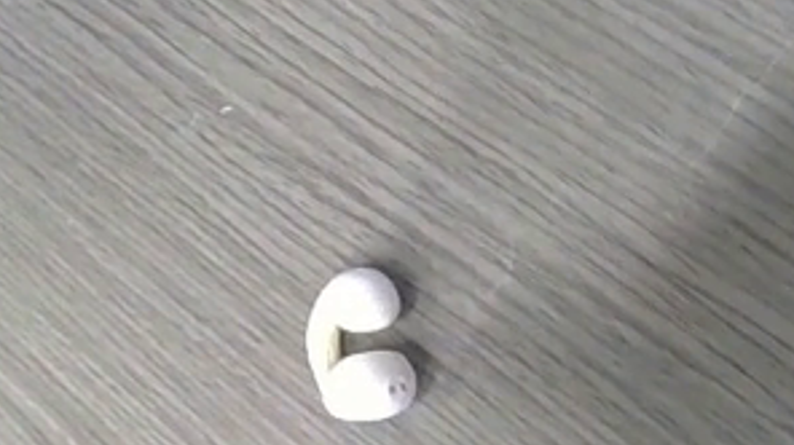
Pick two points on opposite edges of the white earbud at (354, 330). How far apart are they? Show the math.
Real size ≈ 2.7 cm
Edges: (343, 273), (373, 420)
Apparent size = √((373 − 343)² + (420 − 273)²) = 150 px
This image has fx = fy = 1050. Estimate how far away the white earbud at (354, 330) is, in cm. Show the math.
Distance from the camera = focal length × real size ÷ apparent size = 1050 × 2.7 ÷ 150 = 18.9 cm
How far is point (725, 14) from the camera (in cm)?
15.2
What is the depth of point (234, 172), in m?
0.21
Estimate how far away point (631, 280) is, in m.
0.17
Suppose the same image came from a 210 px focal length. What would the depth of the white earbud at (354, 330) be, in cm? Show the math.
Distance from the camera = focal length × real size ÷ apparent size = 210 × 2.7 ÷ 150 = 3.8 cm
